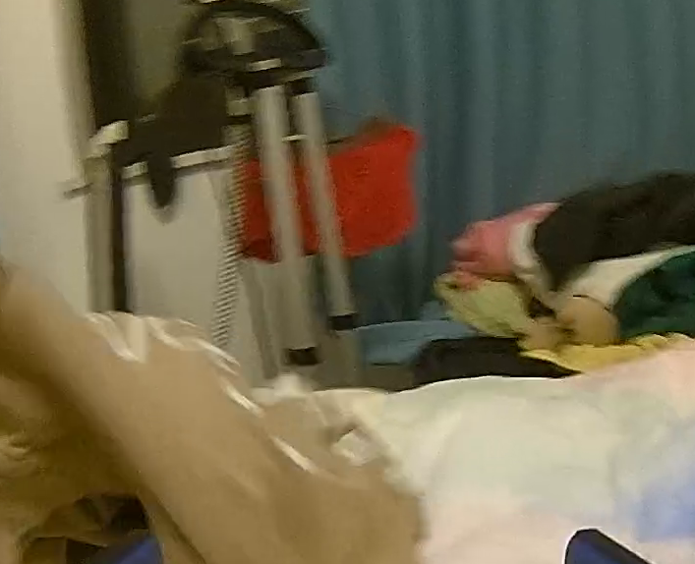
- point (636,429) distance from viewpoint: 41.8 centimetres
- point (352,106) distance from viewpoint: 149.8 centimetres
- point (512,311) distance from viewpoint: 123.1 centimetres
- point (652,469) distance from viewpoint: 37.4 centimetres
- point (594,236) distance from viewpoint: 108.4 centimetres
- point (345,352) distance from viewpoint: 120.9 centimetres
